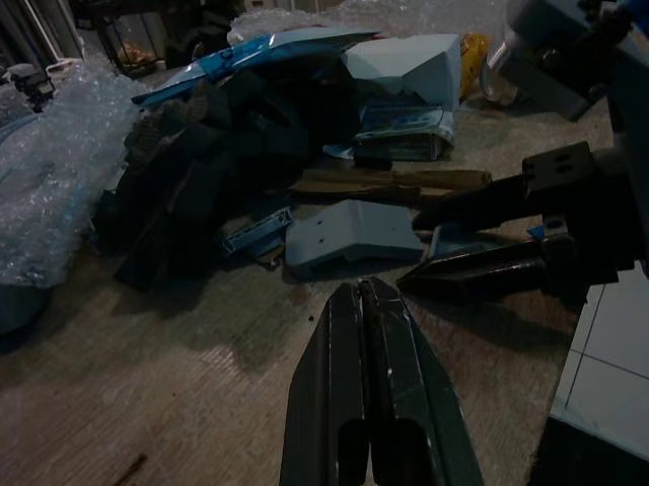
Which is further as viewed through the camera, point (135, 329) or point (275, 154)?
point (275, 154)

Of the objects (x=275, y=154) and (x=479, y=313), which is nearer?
(x=479, y=313)

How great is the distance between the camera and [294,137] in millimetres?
294

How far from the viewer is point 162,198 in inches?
8.52

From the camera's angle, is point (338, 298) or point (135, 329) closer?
point (338, 298)

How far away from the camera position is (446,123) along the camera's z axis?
337 mm

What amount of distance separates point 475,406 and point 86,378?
0.171 m

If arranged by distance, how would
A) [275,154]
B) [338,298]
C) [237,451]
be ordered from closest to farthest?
[338,298] < [237,451] < [275,154]

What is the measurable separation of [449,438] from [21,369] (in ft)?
0.718

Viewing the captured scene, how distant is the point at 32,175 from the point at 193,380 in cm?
14.4

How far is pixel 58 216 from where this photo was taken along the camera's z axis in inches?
8.49

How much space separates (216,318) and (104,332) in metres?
0.058

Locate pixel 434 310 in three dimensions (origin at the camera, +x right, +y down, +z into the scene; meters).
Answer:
(0.050, 0.033, 0.198)

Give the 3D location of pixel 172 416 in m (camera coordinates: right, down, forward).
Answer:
(-0.064, 0.072, 0.170)

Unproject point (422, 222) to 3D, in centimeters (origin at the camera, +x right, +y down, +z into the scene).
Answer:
(5.4, -1.1, 24.4)

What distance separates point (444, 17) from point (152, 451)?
453mm

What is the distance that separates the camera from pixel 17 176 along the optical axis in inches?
8.79

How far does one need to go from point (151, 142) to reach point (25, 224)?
0.075 m

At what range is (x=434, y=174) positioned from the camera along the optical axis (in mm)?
276

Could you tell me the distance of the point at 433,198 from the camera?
0.262 meters

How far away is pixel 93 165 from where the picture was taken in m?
0.224

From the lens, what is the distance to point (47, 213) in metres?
0.214

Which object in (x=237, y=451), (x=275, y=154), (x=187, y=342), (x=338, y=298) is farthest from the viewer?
(x=275, y=154)
